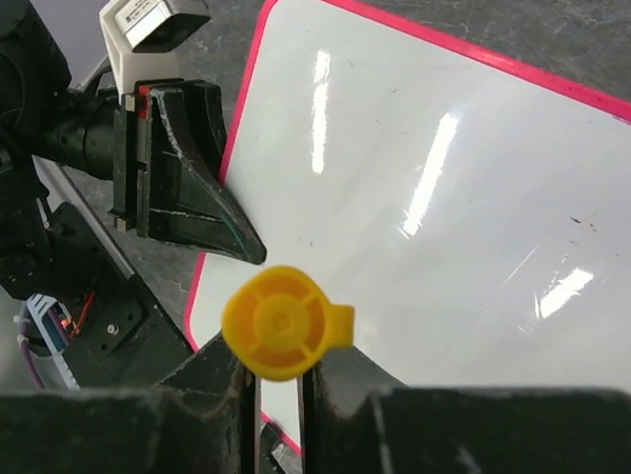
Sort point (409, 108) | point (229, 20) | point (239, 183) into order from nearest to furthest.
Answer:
point (409, 108), point (239, 183), point (229, 20)

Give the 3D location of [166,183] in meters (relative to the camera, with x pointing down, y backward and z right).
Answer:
(-0.035, -0.304, -0.097)

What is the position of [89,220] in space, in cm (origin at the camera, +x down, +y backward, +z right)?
(-1.9, -52.3, -25.8)

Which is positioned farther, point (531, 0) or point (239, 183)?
point (531, 0)

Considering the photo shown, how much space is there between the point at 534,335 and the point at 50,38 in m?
0.324

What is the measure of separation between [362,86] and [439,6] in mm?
255

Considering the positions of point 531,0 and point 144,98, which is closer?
point 144,98

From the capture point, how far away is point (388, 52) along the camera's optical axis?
24.1cm

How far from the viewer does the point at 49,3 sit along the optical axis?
23.45 inches

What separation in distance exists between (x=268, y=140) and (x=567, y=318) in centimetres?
18.6

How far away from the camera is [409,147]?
239mm

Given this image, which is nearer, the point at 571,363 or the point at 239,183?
the point at 571,363

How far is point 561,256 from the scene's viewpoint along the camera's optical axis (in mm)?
203

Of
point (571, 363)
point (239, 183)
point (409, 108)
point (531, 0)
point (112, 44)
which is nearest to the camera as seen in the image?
point (571, 363)

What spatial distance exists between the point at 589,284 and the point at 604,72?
0.826ft

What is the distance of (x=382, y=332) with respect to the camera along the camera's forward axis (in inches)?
10.19

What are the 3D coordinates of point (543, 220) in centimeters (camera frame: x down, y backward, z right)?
(-0.7, -20.4, 9.5)

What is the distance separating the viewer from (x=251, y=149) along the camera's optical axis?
301 mm

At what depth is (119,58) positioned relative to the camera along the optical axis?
27.5 centimetres

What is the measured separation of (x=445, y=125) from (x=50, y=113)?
0.256 meters

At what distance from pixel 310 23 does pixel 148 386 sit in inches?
13.37

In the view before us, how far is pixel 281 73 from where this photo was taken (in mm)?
277

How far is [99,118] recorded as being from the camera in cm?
30.9
